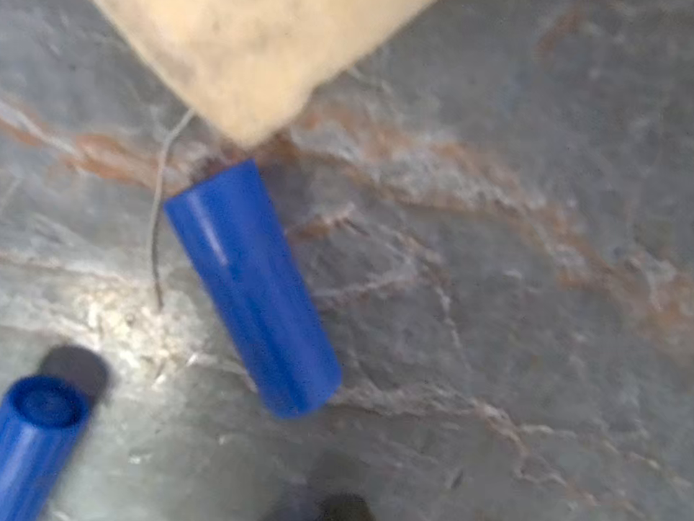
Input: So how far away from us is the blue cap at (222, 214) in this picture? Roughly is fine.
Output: 0.06 m.
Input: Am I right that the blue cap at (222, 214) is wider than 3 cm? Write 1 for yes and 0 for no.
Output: 0
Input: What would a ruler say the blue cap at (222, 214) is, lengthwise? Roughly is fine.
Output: Around 0.03 m long.
